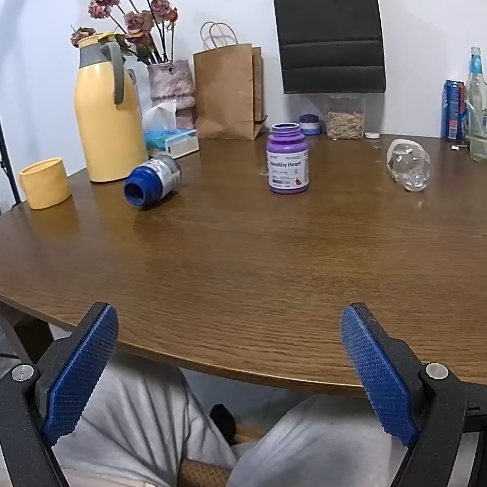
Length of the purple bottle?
10.3 centimetres

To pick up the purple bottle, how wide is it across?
5.9 centimetres

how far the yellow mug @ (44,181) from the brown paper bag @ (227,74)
55.1 centimetres

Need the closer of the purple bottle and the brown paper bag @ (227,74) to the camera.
the purple bottle

